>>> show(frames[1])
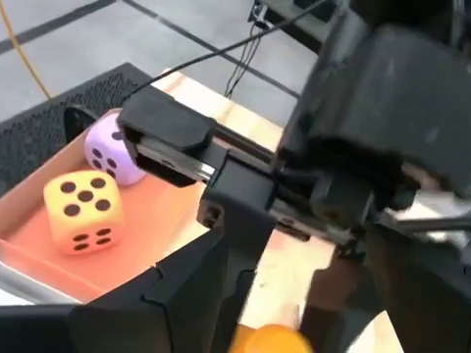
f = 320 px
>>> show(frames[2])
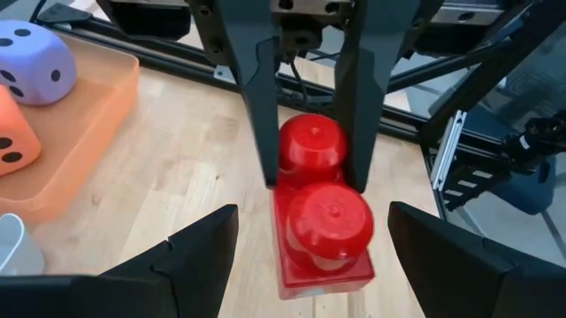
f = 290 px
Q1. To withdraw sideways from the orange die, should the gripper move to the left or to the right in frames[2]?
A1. right

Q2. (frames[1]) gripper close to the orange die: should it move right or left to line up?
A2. left

